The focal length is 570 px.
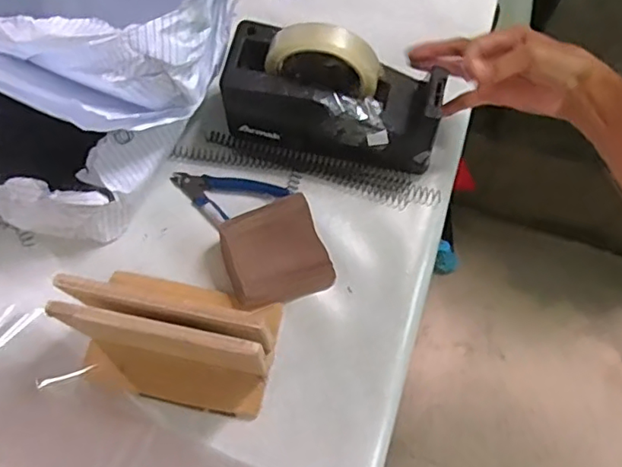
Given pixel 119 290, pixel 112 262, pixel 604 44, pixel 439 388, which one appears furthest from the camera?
pixel 439 388

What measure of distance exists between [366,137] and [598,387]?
3.823 ft

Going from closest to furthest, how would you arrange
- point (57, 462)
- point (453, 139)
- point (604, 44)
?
point (57, 462)
point (453, 139)
point (604, 44)

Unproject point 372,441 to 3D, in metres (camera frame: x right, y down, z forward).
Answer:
(0.053, 0.179, 0.487)

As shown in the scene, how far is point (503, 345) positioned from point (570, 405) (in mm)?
203

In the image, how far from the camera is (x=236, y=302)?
505 mm

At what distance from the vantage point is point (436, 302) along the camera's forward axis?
1.374m

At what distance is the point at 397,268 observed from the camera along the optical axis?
54.1 centimetres

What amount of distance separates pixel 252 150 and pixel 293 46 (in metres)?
0.117

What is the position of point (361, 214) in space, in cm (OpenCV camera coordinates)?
(4.9, -1.9, 55.0)

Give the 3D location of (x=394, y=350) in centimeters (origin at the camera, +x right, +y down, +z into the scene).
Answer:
(7.6, 10.6, 51.5)

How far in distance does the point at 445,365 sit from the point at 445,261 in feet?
0.818

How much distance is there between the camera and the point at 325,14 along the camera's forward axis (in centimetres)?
63.3

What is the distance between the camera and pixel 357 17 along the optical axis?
637 mm

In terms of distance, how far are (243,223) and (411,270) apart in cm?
16.7

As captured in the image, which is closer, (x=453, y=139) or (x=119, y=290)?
(x=119, y=290)

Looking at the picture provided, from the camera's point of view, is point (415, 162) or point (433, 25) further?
point (433, 25)

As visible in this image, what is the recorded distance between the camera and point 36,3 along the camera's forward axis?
0.553m

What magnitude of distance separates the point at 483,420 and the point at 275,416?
0.980 m

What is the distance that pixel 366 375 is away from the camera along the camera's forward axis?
1.658 feet

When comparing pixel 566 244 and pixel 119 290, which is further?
pixel 566 244

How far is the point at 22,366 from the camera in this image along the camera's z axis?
1.617 ft

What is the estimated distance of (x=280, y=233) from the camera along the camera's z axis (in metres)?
0.513
